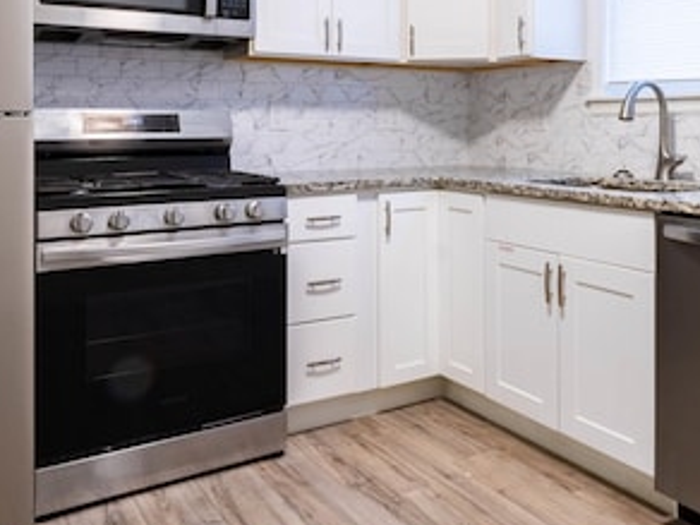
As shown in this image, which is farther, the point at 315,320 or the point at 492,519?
the point at 315,320

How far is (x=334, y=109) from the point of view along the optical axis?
11.6 feet

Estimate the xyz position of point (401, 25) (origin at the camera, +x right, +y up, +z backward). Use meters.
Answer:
(0.24, 1.08, -3.34)

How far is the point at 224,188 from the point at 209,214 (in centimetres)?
10

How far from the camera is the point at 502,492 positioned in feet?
8.14

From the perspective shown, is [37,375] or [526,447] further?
[526,447]

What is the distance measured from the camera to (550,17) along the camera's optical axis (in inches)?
122

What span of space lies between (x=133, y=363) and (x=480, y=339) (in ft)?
4.20

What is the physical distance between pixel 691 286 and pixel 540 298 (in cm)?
67

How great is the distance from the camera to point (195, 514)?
7.96 ft

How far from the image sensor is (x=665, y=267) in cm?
209

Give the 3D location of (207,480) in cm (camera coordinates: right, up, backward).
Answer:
(-46, -72, -265)

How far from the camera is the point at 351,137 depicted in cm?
360

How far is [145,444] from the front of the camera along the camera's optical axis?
254 centimetres

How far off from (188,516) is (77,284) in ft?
2.55

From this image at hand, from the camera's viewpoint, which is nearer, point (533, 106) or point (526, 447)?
point (526, 447)

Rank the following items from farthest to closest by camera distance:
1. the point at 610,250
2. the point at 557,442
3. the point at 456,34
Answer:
the point at 456,34
the point at 557,442
the point at 610,250

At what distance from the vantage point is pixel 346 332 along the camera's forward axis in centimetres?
301

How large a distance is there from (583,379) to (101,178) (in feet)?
5.87

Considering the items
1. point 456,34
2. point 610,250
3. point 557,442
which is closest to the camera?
point 610,250

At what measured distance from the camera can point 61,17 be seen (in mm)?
2536

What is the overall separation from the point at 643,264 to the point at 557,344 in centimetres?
50

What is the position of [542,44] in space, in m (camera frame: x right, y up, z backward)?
(0.83, 0.93, -3.09)
